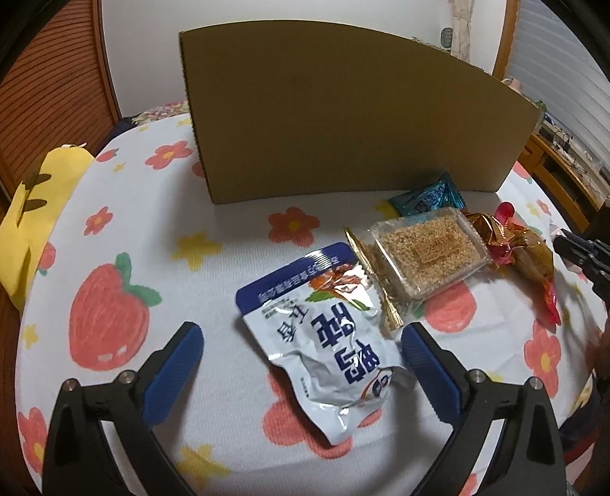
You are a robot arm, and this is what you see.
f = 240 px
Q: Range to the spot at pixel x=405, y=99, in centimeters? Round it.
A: Close to 12 cm.
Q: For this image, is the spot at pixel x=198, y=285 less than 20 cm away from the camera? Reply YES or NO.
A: YES
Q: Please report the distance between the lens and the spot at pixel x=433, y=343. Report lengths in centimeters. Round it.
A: 8 cm, roughly.
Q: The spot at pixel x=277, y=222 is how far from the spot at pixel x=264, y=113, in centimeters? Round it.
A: They're about 7 cm apart.
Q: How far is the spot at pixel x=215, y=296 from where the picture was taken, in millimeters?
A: It's 125 mm away.
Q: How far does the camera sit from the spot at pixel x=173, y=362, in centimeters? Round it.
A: 8 cm, roughly.
